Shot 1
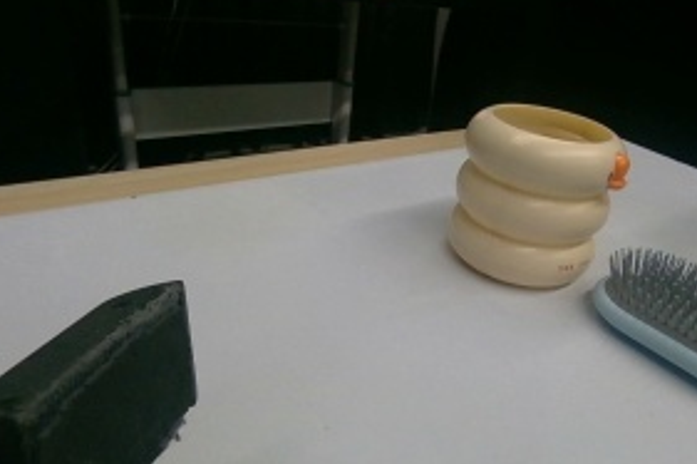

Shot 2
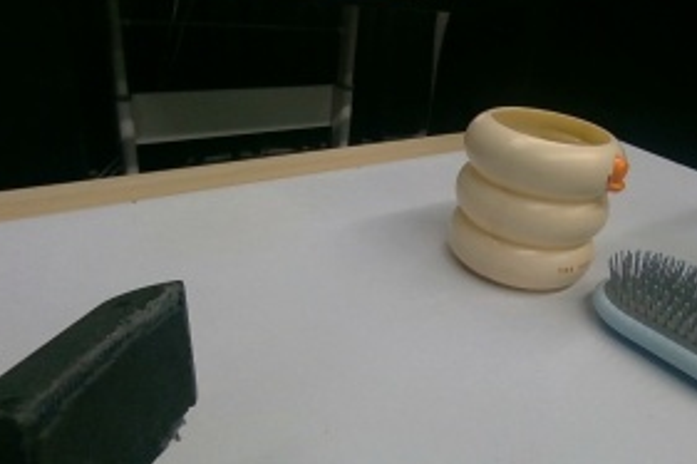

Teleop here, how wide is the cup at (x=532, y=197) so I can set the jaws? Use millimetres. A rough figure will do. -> 98
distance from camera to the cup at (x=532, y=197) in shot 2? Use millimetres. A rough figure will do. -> 324
